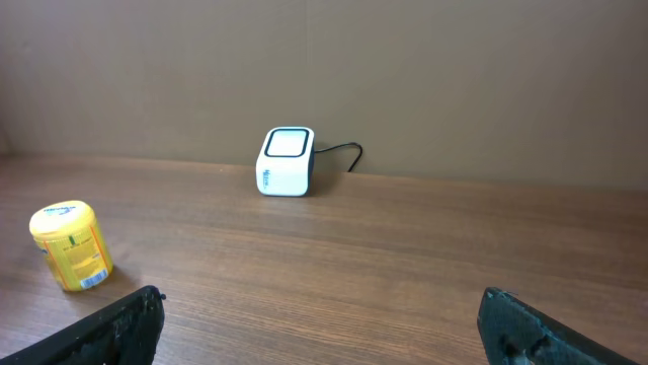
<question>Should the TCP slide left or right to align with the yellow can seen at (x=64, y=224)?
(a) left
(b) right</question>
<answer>(a) left</answer>
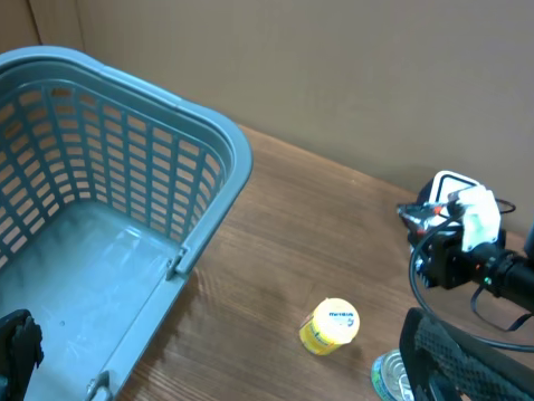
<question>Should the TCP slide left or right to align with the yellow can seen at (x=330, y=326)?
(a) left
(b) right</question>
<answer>(b) right</answer>
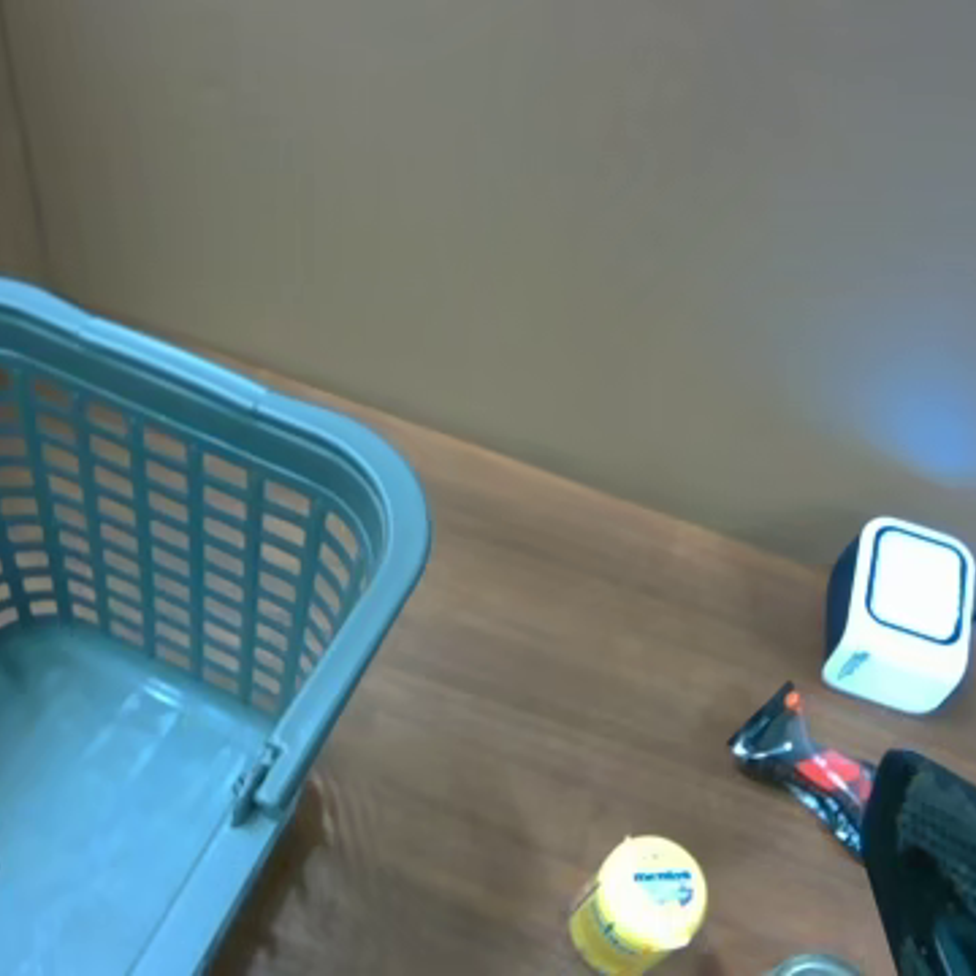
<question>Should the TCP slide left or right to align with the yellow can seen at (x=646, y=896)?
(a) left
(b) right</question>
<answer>(b) right</answer>
